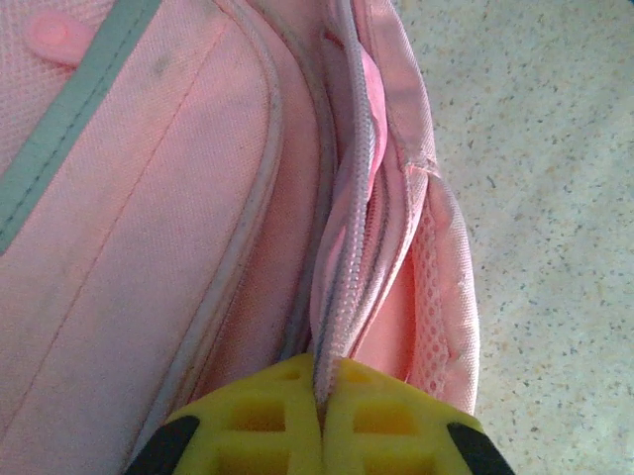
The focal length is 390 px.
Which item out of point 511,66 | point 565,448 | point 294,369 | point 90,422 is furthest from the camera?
point 511,66

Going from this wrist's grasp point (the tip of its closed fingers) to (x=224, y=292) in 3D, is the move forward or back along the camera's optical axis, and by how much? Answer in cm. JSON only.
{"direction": "forward", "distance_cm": 3.7}

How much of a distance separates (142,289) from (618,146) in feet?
0.975

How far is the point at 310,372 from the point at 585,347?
209 millimetres

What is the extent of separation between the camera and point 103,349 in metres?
0.118

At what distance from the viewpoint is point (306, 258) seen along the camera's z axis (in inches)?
5.58

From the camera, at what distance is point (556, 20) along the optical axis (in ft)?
0.837

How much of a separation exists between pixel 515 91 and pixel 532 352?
154 mm

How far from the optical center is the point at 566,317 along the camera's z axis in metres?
0.218

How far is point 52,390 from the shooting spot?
113mm

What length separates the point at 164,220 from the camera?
0.129 metres

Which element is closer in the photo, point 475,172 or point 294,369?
point 294,369

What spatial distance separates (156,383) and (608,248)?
26.1 cm

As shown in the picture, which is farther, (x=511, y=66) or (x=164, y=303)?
(x=511, y=66)

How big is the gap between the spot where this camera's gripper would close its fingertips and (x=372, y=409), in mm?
24

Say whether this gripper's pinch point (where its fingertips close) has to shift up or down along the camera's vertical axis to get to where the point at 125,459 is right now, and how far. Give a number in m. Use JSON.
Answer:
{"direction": "down", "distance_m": 0.033}

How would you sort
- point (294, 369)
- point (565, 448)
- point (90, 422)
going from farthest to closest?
point (565, 448)
point (90, 422)
point (294, 369)

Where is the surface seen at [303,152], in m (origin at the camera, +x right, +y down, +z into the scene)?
(-0.005, -0.033, 0.149)

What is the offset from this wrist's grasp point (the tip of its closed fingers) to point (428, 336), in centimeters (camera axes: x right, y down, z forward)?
(3.9, 0.2, 4.6)

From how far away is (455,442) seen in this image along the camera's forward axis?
58 mm

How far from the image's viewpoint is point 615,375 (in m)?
0.221

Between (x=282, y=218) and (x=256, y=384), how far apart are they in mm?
78

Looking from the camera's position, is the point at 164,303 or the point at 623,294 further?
the point at 623,294

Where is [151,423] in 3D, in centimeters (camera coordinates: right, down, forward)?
(-5.1, 5.8, 11.8)

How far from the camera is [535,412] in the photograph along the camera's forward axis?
202 millimetres

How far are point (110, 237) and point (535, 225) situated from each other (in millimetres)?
217

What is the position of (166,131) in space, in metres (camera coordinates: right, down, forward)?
(-0.053, -0.037, 0.135)
